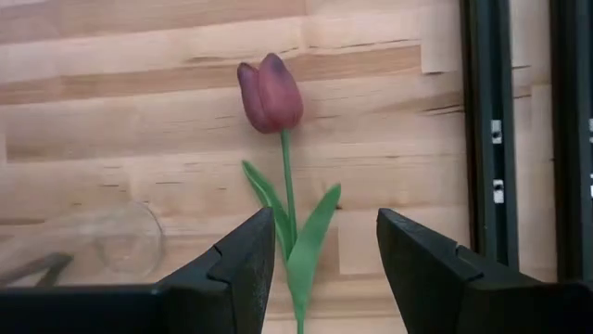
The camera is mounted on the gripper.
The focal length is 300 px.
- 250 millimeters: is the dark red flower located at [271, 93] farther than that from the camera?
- No.
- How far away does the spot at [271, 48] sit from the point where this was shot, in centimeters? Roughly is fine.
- 21 centimeters.
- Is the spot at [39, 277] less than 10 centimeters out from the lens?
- No.
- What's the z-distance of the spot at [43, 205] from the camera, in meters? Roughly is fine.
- 0.23 meters.
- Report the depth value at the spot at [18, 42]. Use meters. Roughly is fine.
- 0.22 meters.
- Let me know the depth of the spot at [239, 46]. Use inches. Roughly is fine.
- 8 inches.
